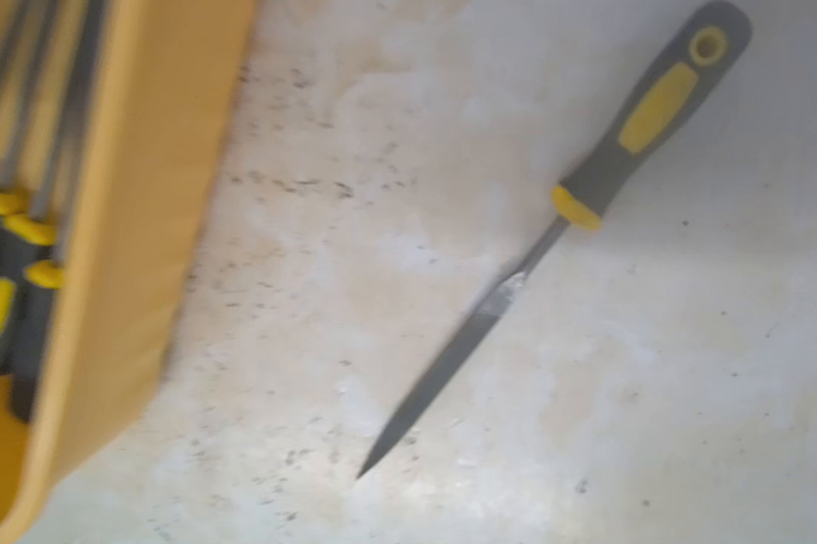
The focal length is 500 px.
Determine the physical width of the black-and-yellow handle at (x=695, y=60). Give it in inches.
0.6 inches

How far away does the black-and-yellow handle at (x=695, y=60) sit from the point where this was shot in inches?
5.3 inches

